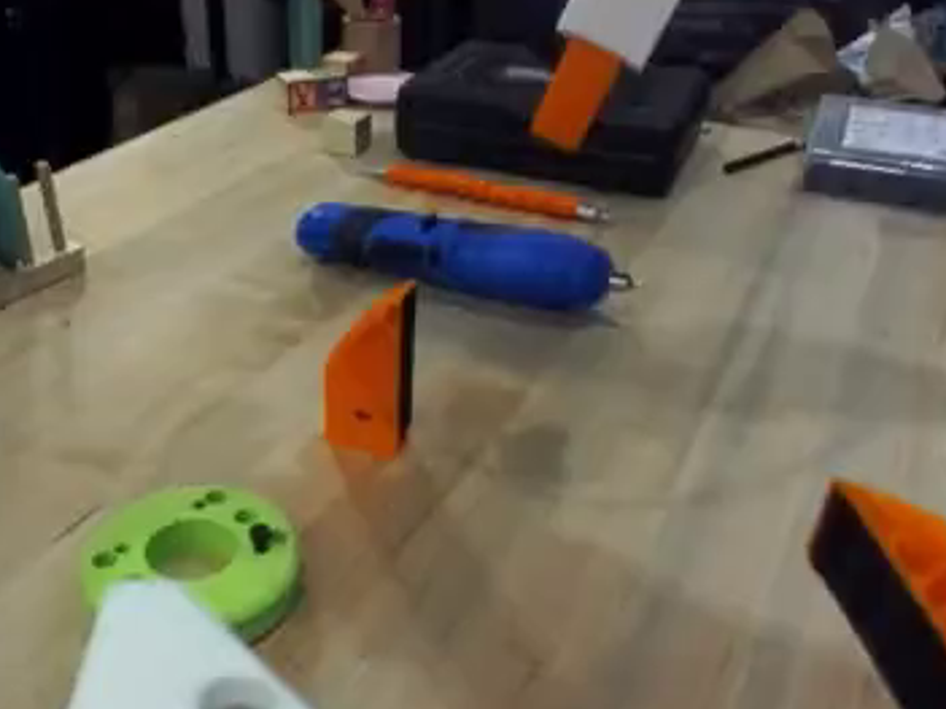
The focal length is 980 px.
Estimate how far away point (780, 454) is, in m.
0.489
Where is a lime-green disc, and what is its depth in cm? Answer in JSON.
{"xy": [206, 540], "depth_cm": 41.7}
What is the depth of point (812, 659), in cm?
38.2
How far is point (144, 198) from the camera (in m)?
0.758
